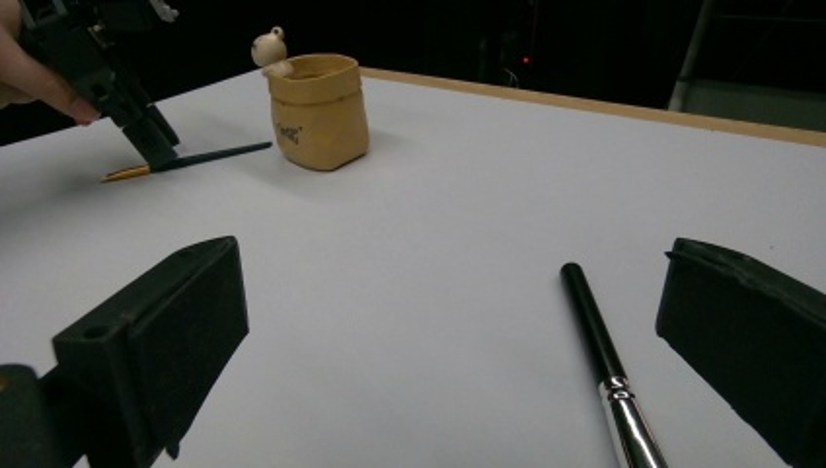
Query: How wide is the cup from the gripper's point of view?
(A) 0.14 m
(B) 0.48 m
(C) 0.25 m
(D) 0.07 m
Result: (D) 0.07 m
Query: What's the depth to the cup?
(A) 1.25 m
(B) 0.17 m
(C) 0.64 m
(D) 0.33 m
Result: (D) 0.33 m
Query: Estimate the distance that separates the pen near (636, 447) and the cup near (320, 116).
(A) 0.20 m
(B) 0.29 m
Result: (B) 0.29 m
